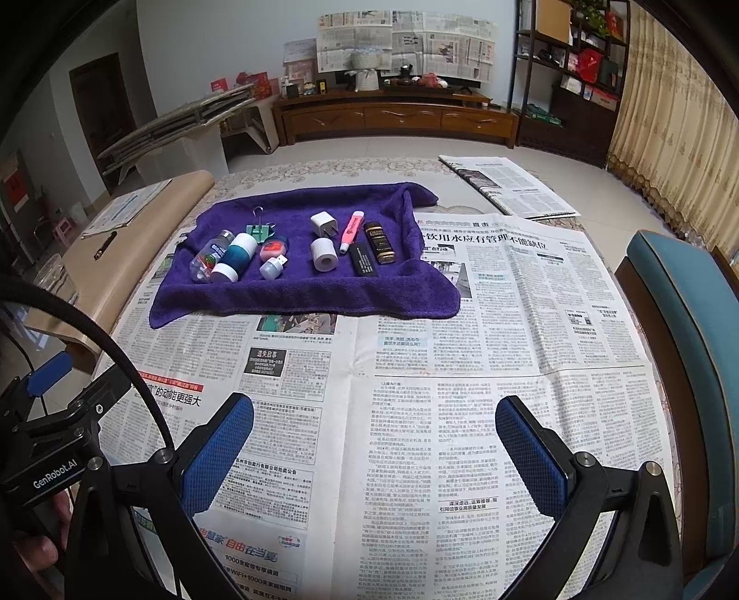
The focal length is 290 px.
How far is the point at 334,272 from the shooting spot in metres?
0.332

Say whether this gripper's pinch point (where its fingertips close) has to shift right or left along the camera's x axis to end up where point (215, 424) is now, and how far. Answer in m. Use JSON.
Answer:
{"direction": "left", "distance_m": 0.055}

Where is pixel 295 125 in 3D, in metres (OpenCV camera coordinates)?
(-0.587, -1.412, 1.715)

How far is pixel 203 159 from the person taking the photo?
1.203m

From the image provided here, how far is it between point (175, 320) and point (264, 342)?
146 millimetres

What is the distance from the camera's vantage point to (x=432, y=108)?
1.595 meters

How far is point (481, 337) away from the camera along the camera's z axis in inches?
10.85

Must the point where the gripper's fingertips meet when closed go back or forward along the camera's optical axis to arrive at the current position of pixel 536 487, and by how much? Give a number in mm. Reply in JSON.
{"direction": "back", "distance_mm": 62}

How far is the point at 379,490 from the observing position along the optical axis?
19.3 cm

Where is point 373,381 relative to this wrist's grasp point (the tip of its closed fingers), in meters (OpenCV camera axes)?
(-0.002, 0.023, 0.123)

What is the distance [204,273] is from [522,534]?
17.53 inches

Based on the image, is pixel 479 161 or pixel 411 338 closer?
pixel 411 338

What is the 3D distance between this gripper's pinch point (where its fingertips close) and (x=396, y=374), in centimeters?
12.9

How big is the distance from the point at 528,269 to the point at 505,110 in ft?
7.173

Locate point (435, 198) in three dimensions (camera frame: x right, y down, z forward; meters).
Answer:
(0.097, -0.186, 0.419)

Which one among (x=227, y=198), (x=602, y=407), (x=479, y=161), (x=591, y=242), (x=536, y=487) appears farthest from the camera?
(x=479, y=161)

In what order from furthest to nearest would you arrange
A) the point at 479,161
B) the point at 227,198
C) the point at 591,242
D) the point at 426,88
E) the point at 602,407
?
the point at 426,88 → the point at 479,161 → the point at 227,198 → the point at 591,242 → the point at 602,407

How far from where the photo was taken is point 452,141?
1744 millimetres

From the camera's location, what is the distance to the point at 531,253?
1.142 ft

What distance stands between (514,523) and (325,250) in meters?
0.334

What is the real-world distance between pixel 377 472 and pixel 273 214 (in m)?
0.397

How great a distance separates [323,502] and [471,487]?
4.67 inches

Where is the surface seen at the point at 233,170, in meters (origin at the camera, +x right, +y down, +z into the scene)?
(-0.997, -1.032, 1.655)

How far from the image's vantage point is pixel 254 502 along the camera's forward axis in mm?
184

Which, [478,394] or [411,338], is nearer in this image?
[478,394]

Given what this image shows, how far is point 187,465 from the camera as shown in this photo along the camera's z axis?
6.0 cm

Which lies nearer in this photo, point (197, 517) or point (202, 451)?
point (202, 451)
